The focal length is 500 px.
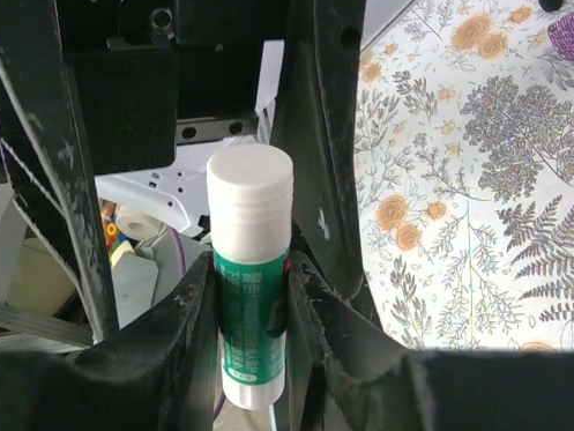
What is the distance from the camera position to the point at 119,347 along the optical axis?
0.247 feet

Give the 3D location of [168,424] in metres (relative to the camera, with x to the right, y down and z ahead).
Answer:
(-0.017, 0.029, 0.069)

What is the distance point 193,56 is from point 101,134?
0.140ft

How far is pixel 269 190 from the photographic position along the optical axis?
107mm

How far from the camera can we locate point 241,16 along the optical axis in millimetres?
164

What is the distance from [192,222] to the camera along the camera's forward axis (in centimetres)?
52.6

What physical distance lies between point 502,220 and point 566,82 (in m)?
0.135

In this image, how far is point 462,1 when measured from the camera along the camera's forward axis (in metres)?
0.589

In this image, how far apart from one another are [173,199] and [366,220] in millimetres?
217

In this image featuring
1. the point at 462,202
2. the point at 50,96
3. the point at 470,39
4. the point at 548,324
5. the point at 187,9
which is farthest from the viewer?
the point at 470,39

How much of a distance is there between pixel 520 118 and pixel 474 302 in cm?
17.7

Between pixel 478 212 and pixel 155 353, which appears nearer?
pixel 155 353

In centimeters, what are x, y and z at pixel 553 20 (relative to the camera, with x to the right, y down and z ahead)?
(25.5, -18.7, 48.5)

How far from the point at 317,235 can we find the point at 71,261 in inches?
3.04

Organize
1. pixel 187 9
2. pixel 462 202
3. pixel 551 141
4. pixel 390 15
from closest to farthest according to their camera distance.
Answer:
pixel 187 9 → pixel 551 141 → pixel 462 202 → pixel 390 15

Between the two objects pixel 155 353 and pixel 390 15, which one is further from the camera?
pixel 390 15

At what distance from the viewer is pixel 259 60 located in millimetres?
189

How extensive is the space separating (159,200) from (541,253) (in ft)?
1.160

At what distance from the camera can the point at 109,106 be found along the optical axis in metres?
0.165

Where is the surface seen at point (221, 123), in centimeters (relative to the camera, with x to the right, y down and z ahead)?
(-2.7, -3.7, 20.0)

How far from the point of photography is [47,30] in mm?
124

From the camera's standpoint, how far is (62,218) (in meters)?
0.151

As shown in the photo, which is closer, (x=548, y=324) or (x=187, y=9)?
(x=187, y=9)
